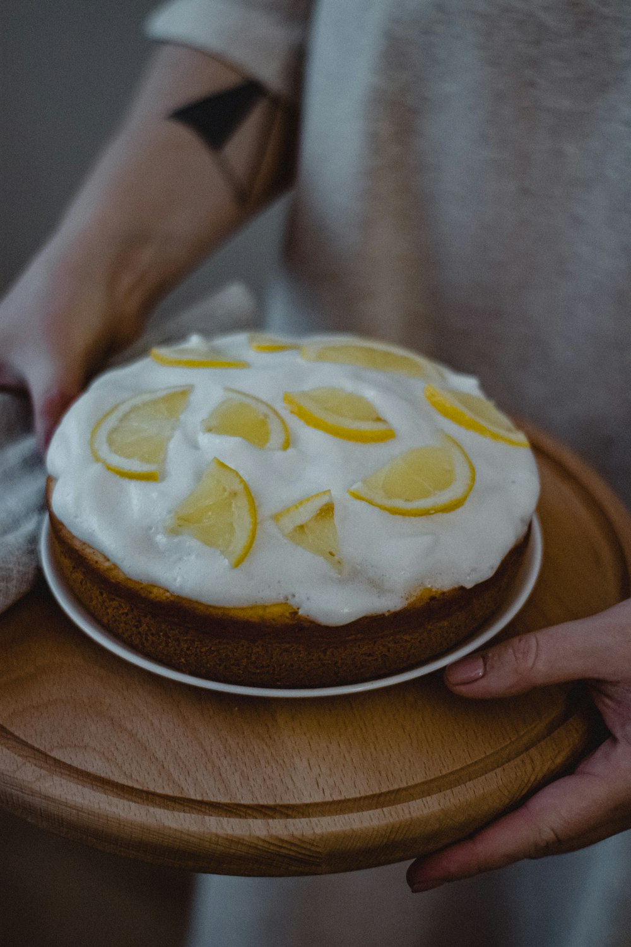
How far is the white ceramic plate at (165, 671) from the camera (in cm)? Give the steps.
Edges: (40, 567), (541, 567)
Physical span ≈ 20.3 cm
Span in the image = 541 - 40 = 501 px
Focal length ≈ 1510 px
Depth = focal length × physical span / span in the image = 1510 × 20.3 / 501 = 61.2 cm
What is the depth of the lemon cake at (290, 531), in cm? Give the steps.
Edges: (46, 497), (538, 497)
Physical span ≈ 19.6 cm
Span in the image = 538 - 46 = 492 px
Depth = focal length × physical span / span in the image = 1510 × 19.6 / 492 = 60.2 cm
